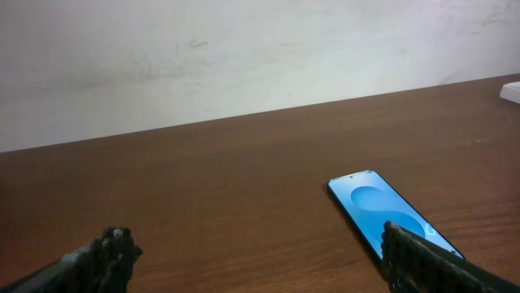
Tell me the gap between the fingertips and the phone. In cm, please. No need to be exact. Return JSON.
Answer: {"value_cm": 27}
